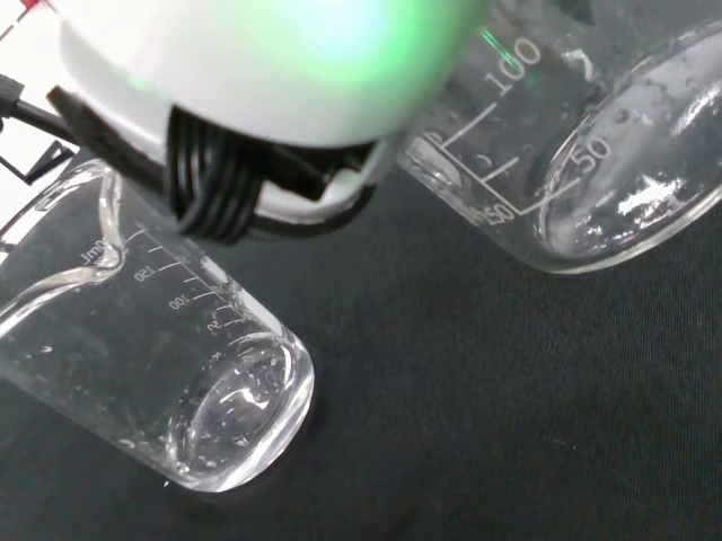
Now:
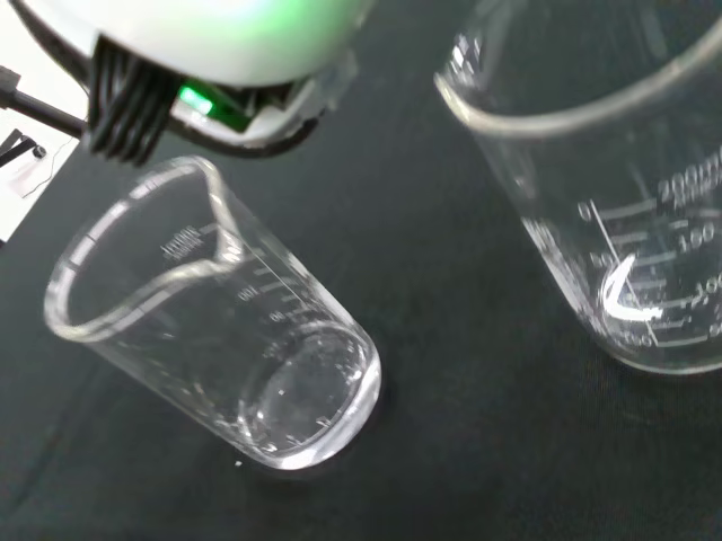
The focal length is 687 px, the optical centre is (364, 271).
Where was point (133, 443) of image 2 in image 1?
[77, 462]
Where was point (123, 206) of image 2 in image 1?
[38, 215]
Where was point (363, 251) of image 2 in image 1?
[313, 258]
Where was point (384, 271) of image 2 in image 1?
[330, 278]
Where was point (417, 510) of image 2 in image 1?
[333, 537]
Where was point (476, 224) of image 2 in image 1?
[423, 227]
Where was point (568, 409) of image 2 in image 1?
[492, 426]
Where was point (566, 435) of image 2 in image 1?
[488, 455]
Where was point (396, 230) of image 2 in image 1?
[346, 235]
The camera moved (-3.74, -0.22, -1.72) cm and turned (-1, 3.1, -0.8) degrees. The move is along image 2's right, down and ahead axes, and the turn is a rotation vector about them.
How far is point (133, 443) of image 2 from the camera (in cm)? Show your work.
Match in image 1: (77, 462)
Lens distortion: small
With the camera's turn undone = (77, 462) rotated by (1, -3.1, 0.8) degrees = (31, 449)
Parallax in x = 31 - 133 = -102 px
Pixels from centre = 31 - 364 = -333 px
Depth = (focal length * move right - pixels from centre * move ahead) / parallax = (687 * (-3.74) - (-333) * (-1.72)) / (-102) = (-2569.38 - 572.76) / (-102) = -3142.14 / (-102) = 30.8 cm
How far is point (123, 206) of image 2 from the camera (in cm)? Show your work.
Match in image 1: (38, 215)
Lens distortion: small
With the camera's turn undone = (38, 215) rotated by (1, -3.1, 0.8) degrees = (-8, 196)
Parallax in x = -8 - 123 = -131 px
Pixels from centre = -8 - 364 = -372 px
Depth = (focal length * move right - pixels from centre * move ahead) / parallax = (687 * (-3.74) - (-372) * (-1.72)) / (-131) = (-2569.38 - 639.84) / (-131) = -3209.22 / (-131) = 24.5 cm
